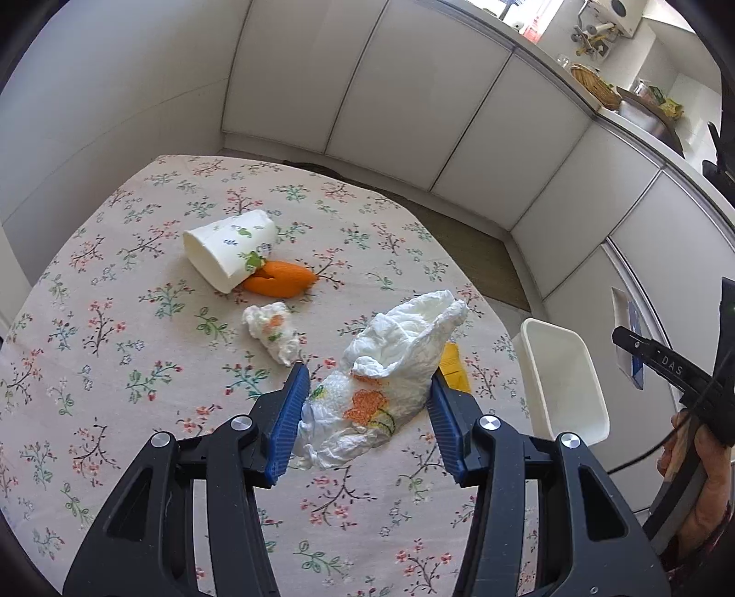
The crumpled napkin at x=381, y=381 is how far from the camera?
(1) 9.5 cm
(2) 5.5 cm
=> (1) 9.5 cm
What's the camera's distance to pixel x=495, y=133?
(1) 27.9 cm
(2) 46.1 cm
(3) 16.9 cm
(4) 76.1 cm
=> (4) 76.1 cm
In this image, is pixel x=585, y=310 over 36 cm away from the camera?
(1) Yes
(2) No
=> (1) Yes
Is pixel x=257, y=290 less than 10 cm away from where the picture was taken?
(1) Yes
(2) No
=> (2) No
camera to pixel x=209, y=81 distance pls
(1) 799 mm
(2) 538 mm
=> (2) 538 mm
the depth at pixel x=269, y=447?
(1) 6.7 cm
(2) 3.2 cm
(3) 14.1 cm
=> (1) 6.7 cm
